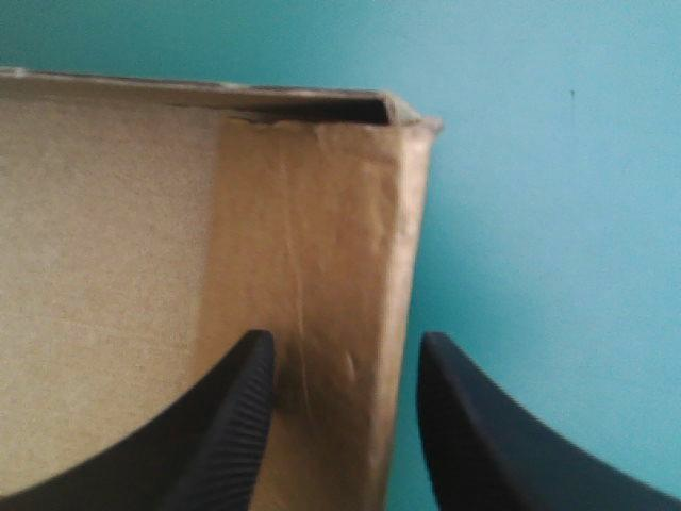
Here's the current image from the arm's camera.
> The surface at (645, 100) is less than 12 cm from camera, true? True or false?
false
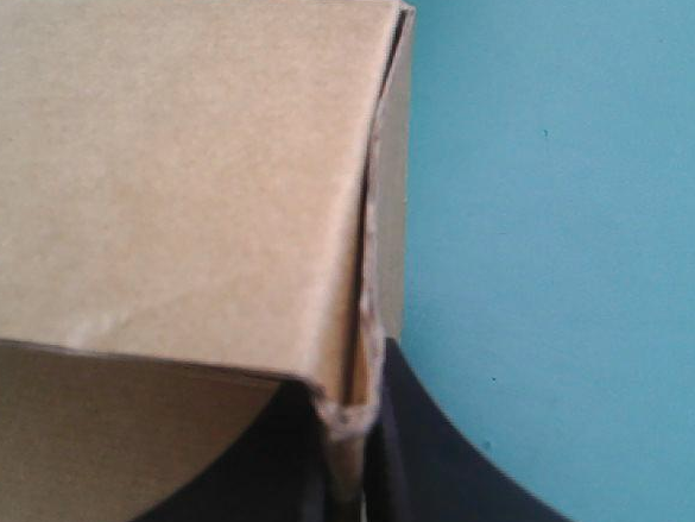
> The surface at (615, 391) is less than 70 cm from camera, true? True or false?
true
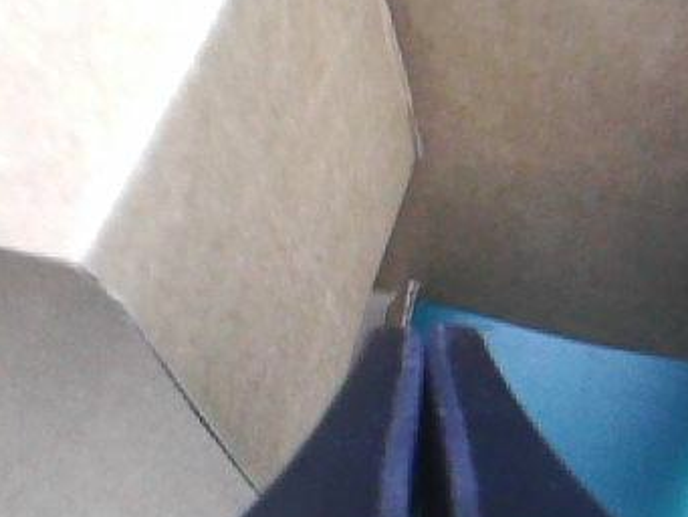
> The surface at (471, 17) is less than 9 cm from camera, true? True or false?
false
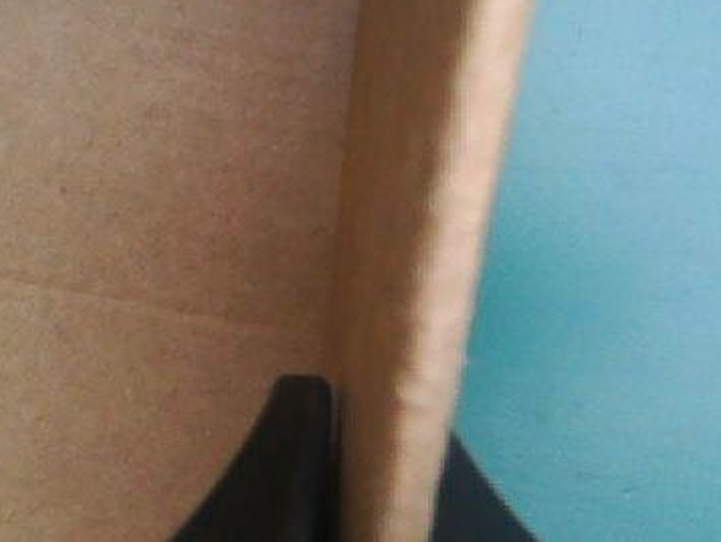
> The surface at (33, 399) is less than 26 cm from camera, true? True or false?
true
